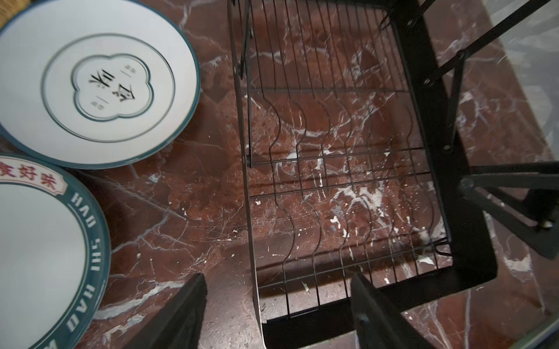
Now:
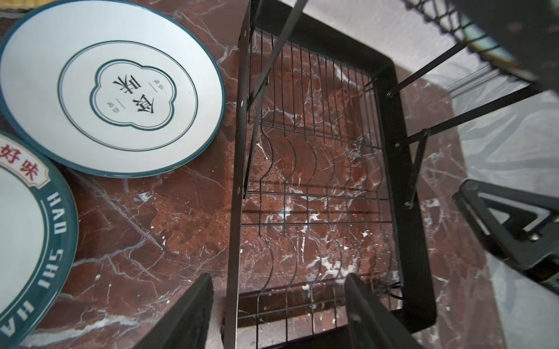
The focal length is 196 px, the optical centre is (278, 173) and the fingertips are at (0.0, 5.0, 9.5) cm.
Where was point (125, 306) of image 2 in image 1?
[170, 273]
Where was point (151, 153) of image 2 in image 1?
[145, 136]
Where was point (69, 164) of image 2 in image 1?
[76, 166]
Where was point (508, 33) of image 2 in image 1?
out of view
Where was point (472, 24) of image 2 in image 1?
out of view
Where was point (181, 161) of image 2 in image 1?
[173, 134]
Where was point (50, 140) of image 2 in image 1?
[54, 150]
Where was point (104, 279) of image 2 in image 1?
[145, 255]
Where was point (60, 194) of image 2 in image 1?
[80, 194]
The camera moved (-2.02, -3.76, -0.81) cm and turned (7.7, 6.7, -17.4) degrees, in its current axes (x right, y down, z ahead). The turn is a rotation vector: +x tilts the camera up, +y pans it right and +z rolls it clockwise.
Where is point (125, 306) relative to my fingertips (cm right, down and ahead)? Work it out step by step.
Same point in image 1: (170, 273)
Lens distortion: small
With the camera's turn undone = (170, 273) rotated by (-7.7, -6.7, 17.4) degrees = (94, 271)
Parallax in y = 271 - 306 = -35 px
Pixels from centre = 271 - 173 = 98 px
Depth = (focal length × move down - pixels from centre × move ahead) / parallax = (196 × (-3.76) - 98 × (-0.81)) / (-35) = (-736.96 - (-79.38)) / (-35) = -657.58 / (-35) = 18.8 cm
Right of the camera ≈ -14.7 cm
Down from the camera ≈ 12.0 cm
From the fingertips = (right, down, depth) - fingertips = (-14.7, 12.0, 18.8) - (0.0, 5.0, 9.5) = (-14.7, 7.0, 9.3) cm
Would the fingertips close on that exact spot? no
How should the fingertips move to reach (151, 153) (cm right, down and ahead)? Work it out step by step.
Same point in image 1: (145, 136)
Lens distortion: small
With the camera's turn undone = (145, 136) rotated by (-7.7, -6.7, 17.4) degrees = (129, 117)
Parallax in y = 117 - 153 = -36 px
Pixels from centre = 117 - 173 = -56 px
Depth = (focal length × move down - pixels from centre × move ahead) / parallax = (196 × (-3.76) - (-56) × (-0.81)) / (-36) = (-736.96 - 45.36) / (-36) = -782.32 / (-36) = 21.7 cm
Right of the camera = (x - centre x) × depth / focal length = (151 - 278) × 21.7 / 196 = -14.1 cm
Down from the camera = (y - centre y) × depth / focal length = (153 - 173) × 21.7 / 196 = -2.2 cm
From the fingertips = (right, down, depth) - fingertips = (-14.1, -2.2, 21.7) - (0.0, 5.0, 9.5) = (-14.1, -7.2, 12.2) cm
Would the fingertips close on that exact spot? no
